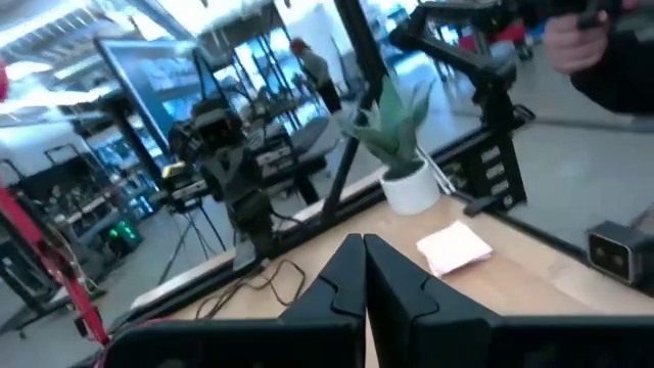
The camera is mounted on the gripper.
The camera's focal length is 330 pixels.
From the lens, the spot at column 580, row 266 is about 36 cm away.
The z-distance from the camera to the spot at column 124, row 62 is 112 cm.
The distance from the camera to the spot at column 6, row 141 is 415 cm.
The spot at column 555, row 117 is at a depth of 269 cm.
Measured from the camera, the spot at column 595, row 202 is 164 cm away.
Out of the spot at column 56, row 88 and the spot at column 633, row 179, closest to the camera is the spot at column 633, row 179.
